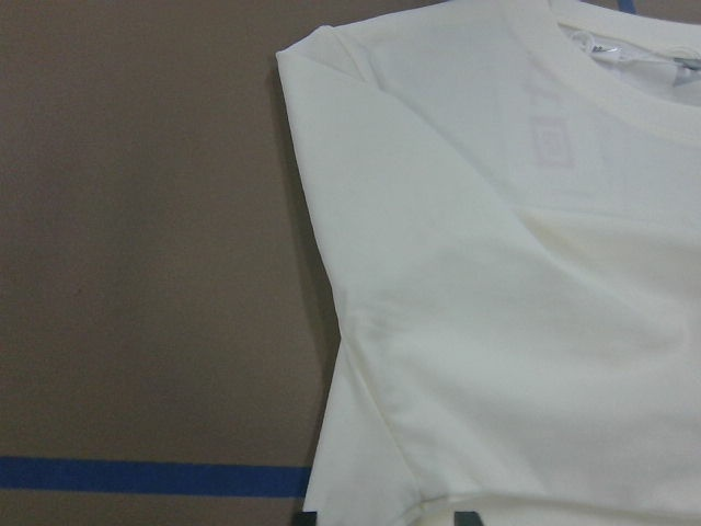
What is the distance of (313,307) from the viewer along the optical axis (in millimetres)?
203

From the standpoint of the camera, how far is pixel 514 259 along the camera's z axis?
219 mm

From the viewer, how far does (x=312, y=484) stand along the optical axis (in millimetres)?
173

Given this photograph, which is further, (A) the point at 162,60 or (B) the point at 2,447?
(A) the point at 162,60

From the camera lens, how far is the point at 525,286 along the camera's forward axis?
21.4 cm

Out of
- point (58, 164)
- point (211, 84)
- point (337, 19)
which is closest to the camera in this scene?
point (58, 164)

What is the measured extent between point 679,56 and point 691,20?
0.038 metres

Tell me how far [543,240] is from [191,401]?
0.525ft

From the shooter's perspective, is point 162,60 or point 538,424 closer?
point 538,424

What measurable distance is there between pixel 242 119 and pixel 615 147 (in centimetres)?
18.1

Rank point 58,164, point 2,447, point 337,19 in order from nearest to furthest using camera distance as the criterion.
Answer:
point 2,447, point 58,164, point 337,19

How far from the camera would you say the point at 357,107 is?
0.791 ft

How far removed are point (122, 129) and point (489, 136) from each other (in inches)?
6.67

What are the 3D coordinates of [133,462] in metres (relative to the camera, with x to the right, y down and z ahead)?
(-0.075, 0.068, 0.175)

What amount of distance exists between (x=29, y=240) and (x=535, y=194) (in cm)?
21.6

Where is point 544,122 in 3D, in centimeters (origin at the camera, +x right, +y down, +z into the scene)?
(9.6, -7.1, 25.2)

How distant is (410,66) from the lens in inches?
10.10

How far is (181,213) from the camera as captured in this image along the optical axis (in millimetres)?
214

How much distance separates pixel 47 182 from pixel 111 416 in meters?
0.104

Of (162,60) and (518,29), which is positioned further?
(518,29)

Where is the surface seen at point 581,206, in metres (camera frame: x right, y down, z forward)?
(0.106, -0.027, 0.234)

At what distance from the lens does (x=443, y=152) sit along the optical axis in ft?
0.778

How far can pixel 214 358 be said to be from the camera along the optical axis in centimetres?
19.2
